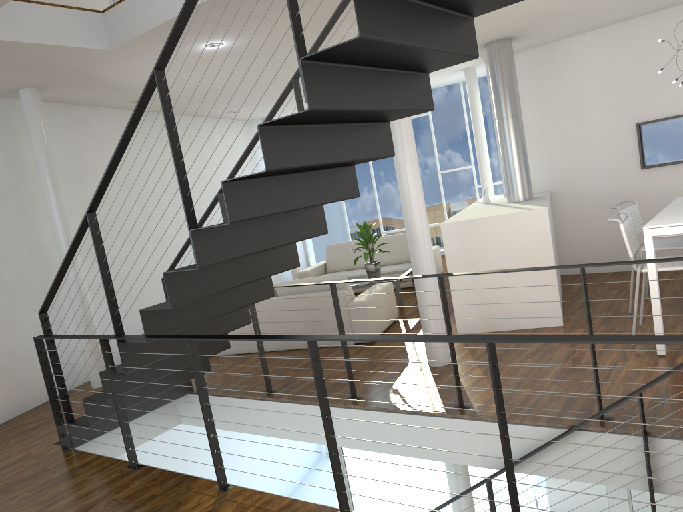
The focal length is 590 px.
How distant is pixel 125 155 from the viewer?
19.3 ft

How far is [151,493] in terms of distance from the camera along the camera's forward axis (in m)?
2.74

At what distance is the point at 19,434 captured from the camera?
3.98 metres

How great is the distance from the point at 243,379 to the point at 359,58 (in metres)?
2.80

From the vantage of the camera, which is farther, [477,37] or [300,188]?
[477,37]

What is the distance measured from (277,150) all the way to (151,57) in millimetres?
2613

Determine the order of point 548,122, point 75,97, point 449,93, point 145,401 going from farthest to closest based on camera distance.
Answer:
point 449,93 > point 548,122 > point 75,97 > point 145,401

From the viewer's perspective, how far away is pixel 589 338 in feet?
5.15

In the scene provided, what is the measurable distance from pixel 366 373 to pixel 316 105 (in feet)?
7.48

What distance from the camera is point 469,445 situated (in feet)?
9.80

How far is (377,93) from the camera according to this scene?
2.33m

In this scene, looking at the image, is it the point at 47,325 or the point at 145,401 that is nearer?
the point at 47,325

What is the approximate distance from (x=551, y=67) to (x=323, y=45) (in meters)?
2.20

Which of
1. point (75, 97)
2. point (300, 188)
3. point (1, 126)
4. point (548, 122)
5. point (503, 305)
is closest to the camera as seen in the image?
point (300, 188)

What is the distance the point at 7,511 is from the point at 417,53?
9.17 ft

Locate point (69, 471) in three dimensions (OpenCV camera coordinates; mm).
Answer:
(-1469, 1076, 3188)

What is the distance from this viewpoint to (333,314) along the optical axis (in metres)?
4.68

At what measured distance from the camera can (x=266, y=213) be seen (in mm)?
2491

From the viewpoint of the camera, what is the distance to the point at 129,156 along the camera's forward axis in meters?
5.95

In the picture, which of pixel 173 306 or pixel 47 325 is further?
pixel 47 325

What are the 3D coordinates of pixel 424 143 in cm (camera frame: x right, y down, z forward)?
(122, -188, 865)

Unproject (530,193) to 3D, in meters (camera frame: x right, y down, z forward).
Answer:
(1.63, -0.68, 5.10)

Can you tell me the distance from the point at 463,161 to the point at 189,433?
5242 mm
